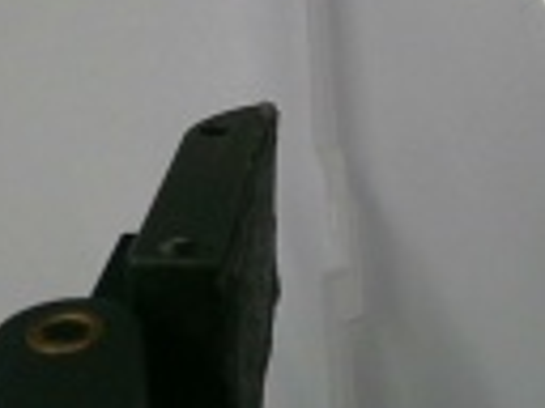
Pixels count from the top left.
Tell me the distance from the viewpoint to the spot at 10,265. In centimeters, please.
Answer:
17.5cm
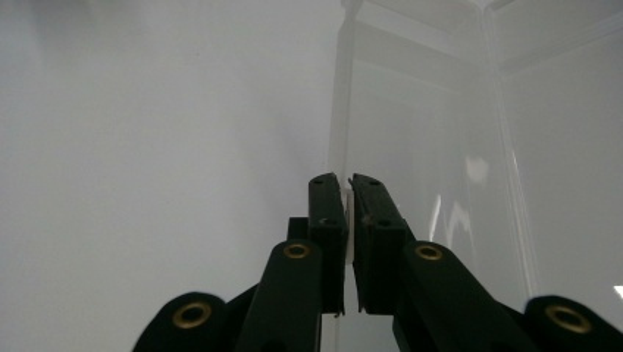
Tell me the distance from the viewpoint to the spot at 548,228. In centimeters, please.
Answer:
11.6cm
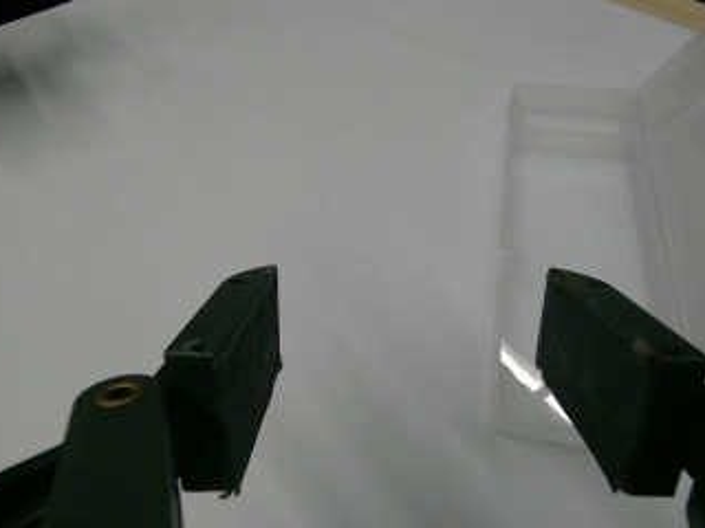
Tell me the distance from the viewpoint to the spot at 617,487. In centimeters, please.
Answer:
7.3cm
